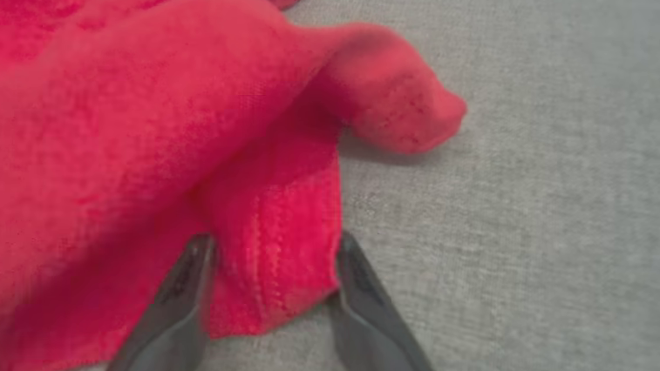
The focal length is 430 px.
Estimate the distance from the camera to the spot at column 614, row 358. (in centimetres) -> 7.8 centimetres.
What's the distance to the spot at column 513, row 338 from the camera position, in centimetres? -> 8.3 centimetres.
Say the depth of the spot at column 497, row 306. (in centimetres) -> 8.6 centimetres.
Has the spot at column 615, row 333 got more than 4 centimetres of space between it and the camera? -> Yes.
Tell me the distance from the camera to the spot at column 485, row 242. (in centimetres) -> 9.5 centimetres.
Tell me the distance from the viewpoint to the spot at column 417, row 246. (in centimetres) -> 9.6 centimetres.
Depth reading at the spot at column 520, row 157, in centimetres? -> 10.6 centimetres.
